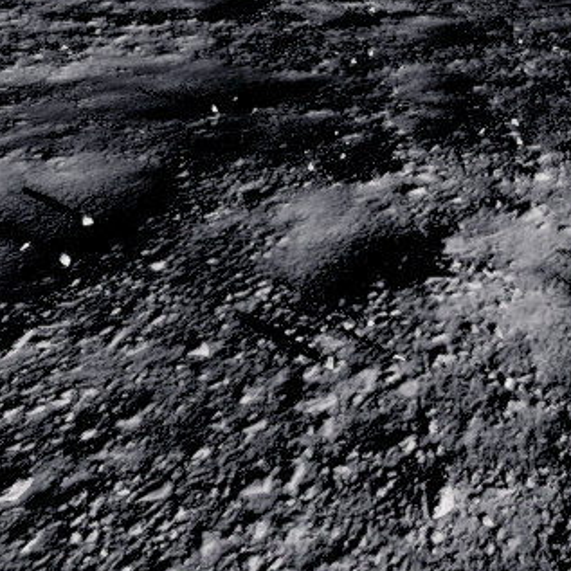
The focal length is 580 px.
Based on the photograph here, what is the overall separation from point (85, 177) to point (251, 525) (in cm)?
197

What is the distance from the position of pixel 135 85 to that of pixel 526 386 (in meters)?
3.24

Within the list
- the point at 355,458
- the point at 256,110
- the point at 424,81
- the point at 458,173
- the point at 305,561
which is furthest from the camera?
the point at 424,81

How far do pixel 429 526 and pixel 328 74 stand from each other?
11.3ft

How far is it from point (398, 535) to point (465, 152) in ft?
7.09

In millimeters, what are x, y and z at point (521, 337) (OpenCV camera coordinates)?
(815, 180, 1876)

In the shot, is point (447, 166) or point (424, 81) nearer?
point (447, 166)

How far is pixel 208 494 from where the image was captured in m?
1.51

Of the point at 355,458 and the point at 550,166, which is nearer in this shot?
the point at 355,458

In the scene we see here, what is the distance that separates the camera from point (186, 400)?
69.3 inches

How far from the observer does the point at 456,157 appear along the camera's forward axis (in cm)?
290

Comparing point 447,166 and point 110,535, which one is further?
point 447,166

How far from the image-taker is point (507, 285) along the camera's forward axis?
2.09 meters

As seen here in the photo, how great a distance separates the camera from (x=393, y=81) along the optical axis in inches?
156

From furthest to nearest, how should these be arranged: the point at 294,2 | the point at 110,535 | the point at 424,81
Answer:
the point at 294,2, the point at 424,81, the point at 110,535

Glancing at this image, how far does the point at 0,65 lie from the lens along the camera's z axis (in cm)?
420

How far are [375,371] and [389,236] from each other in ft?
2.50

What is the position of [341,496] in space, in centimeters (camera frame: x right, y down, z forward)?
(15, 55, 148)

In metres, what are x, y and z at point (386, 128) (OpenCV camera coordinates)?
(0.59, -0.89, 3.25)

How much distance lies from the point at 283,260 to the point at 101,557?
47.7 inches

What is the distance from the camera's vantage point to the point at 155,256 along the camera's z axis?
2.34 m

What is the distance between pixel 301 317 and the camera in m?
2.01

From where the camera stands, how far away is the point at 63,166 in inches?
116
